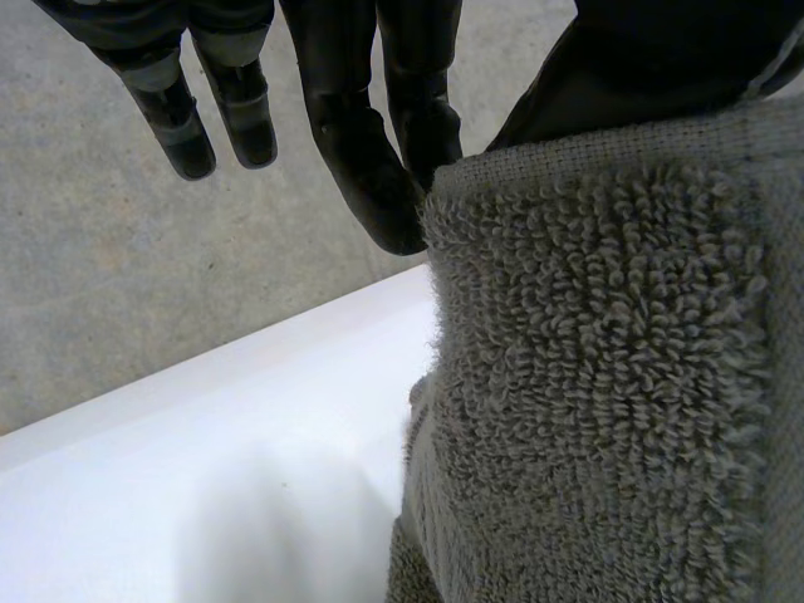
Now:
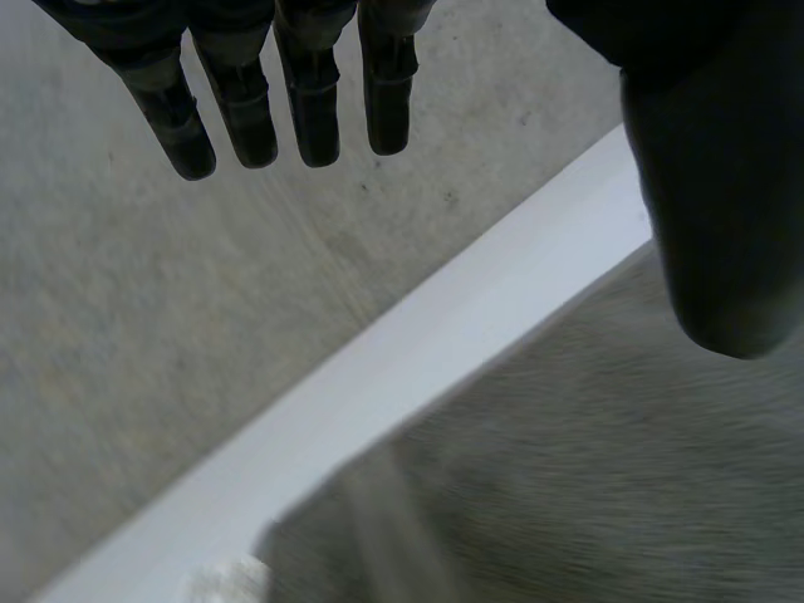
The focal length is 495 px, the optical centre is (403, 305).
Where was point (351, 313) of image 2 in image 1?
[367, 265]
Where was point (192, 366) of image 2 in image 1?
[221, 269]
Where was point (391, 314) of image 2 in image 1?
[401, 276]
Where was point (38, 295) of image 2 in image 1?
[113, 172]
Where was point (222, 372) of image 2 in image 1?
[244, 282]
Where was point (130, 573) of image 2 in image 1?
[130, 414]
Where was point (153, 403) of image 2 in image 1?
[181, 290]
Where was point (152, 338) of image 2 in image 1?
[194, 235]
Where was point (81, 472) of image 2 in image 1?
[108, 328]
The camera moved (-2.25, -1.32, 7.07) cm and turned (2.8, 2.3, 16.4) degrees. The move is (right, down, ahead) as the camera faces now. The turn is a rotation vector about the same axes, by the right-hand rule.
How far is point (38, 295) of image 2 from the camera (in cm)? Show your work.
Same point in image 1: (113, 172)
Lens distortion: small
Corrected for the turn = (113, 172) rotated by (-2.8, -2.3, -16.4) degrees = (65, 285)
Disparity in x = 65 - 38 = 27 px
Pixels from centre = 65 - 403 = -338 px
Depth = (focal length × move right - pixels from centre × move ahead) / disparity = (495 × (-2.25) - (-338) × 7.07) / 27 = (-1113.75 - (-2389.66)) / 27 = 1275.91 / 27 = 47.3 cm
